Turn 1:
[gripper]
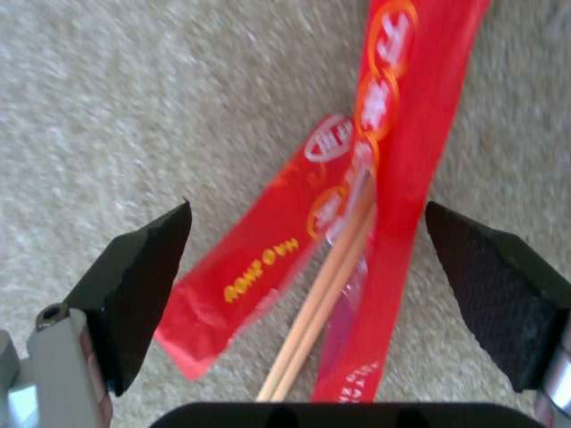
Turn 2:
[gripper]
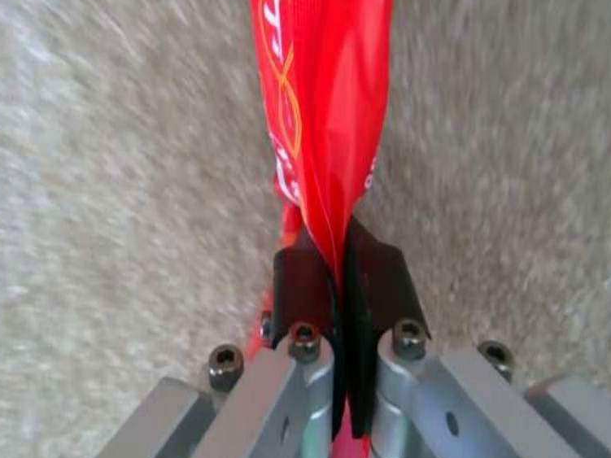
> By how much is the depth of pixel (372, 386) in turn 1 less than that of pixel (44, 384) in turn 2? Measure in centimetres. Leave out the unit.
3.8
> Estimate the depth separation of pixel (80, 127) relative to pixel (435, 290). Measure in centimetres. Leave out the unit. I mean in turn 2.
2.2
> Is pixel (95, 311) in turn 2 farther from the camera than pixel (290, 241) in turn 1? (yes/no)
Yes
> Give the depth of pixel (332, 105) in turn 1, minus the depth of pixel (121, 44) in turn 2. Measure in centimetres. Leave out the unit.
-2.1
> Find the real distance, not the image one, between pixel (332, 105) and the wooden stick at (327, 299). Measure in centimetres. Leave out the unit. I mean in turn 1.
7.0
